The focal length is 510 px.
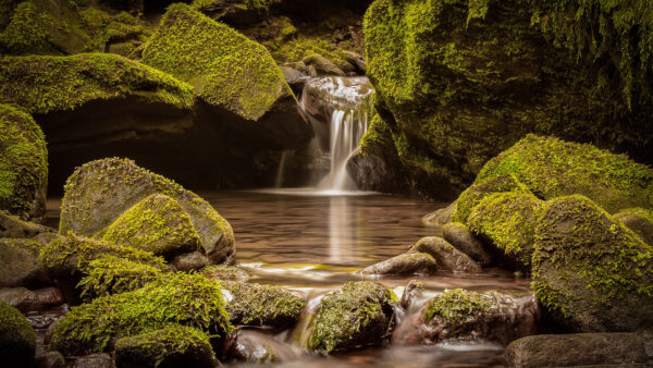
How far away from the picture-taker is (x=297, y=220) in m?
8.75

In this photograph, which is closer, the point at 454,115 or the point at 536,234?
the point at 536,234

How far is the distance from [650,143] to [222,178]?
1319cm

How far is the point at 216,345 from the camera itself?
3.11 m

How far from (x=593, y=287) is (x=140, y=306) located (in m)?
2.84

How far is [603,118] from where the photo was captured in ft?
25.8

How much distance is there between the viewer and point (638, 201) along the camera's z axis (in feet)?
19.9

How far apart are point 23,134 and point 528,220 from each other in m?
6.89

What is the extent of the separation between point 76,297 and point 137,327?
1032mm

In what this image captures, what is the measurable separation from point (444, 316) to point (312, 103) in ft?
43.0

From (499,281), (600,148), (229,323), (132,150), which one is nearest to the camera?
(229,323)

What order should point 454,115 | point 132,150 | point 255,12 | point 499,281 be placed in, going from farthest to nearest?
point 255,12
point 132,150
point 454,115
point 499,281

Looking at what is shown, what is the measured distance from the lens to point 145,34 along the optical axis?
21.2 meters

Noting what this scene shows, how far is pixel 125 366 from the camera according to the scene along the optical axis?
272 cm

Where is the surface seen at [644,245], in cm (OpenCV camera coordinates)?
(213, 41, 342)

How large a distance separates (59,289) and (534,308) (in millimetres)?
3493

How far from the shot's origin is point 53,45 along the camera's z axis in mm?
12633

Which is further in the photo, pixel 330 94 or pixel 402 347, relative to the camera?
pixel 330 94

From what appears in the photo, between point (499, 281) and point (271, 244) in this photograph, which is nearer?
point (499, 281)

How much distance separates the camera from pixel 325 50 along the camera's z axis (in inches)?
909

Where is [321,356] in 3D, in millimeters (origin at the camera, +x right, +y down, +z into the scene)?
(-30, 1071, 3162)

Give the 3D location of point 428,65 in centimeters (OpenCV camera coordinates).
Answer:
(183, -212, 916)

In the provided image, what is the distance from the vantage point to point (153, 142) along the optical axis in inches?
530
